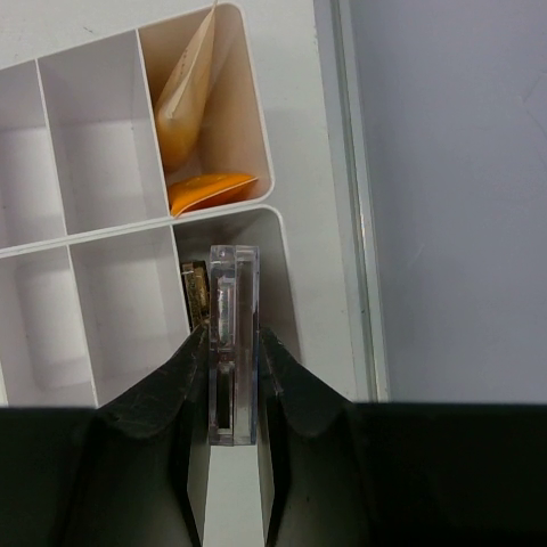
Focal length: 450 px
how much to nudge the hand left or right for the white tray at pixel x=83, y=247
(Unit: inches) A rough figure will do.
3 left
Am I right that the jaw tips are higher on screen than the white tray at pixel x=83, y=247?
no
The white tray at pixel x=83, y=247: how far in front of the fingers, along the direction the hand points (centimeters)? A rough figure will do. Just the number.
8
